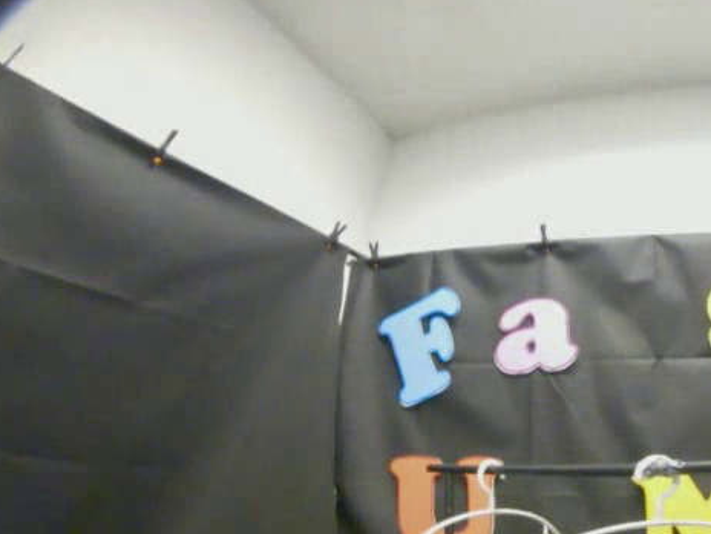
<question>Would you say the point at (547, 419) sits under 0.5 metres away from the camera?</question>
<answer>no</answer>
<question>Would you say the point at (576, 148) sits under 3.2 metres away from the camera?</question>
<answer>yes</answer>
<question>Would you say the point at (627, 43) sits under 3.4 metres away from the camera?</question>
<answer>yes</answer>
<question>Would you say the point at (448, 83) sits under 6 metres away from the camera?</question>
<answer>yes</answer>
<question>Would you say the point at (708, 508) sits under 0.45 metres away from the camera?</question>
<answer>no</answer>
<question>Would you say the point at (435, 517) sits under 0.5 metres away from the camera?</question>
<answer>no</answer>
